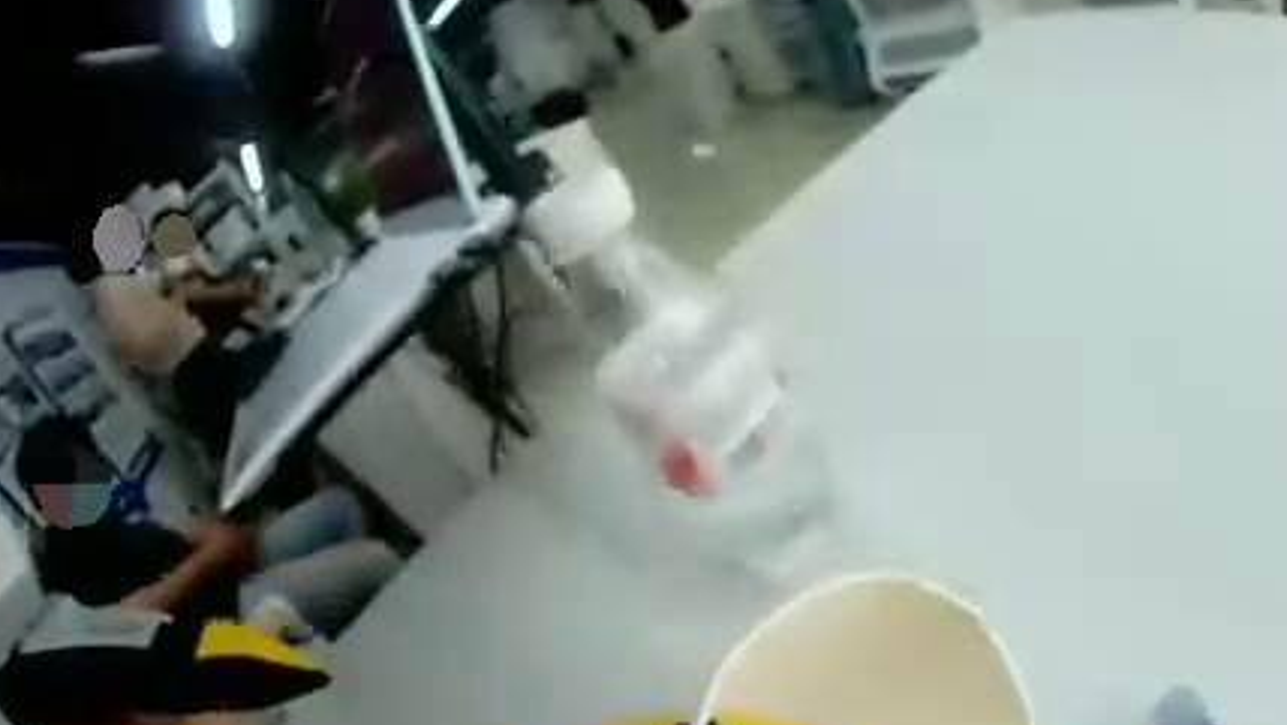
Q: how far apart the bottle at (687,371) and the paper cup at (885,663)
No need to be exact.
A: 11 centimetres
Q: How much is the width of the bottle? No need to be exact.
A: 5 centimetres
